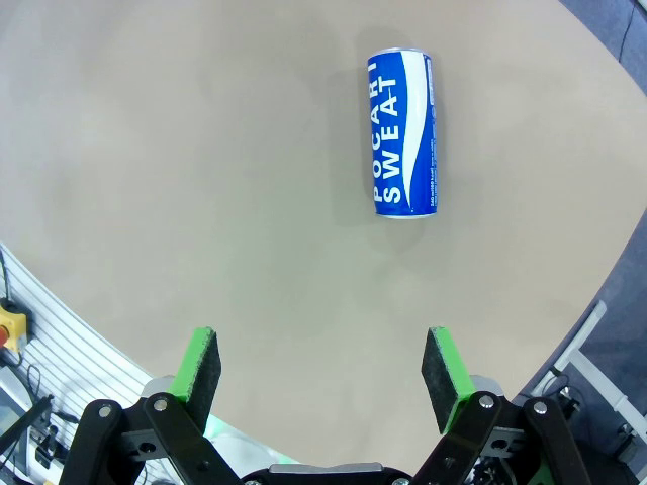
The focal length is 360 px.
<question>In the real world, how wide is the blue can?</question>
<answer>1.9 inches.</answer>
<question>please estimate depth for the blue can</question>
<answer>9.7 inches.</answer>
